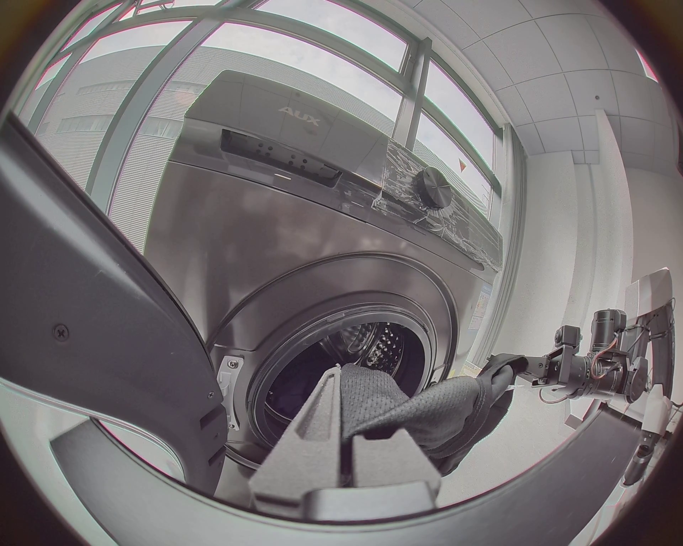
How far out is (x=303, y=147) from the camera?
14.9 centimetres

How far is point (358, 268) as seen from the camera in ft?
0.700

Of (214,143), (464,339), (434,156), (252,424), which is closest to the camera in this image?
(214,143)

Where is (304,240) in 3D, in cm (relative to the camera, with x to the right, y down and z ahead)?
(-3.7, -3.1, 17.7)

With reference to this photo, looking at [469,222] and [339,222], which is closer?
[339,222]

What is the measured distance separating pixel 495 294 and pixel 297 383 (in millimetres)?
1880

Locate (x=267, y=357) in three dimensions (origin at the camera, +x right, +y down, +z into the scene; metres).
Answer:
(-0.084, 0.097, 0.189)

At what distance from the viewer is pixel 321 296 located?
0.205 meters

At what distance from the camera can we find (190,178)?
12.6 cm

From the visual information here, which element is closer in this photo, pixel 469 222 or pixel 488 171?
pixel 469 222

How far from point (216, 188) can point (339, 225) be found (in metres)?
0.125

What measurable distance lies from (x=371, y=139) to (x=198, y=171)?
0.604 ft

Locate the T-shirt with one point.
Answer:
(427, 412)

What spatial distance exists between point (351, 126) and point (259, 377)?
0.305m

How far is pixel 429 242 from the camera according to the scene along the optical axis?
238 mm

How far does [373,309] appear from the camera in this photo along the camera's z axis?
23.0 centimetres

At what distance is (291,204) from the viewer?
6.50 inches

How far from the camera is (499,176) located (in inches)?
60.83
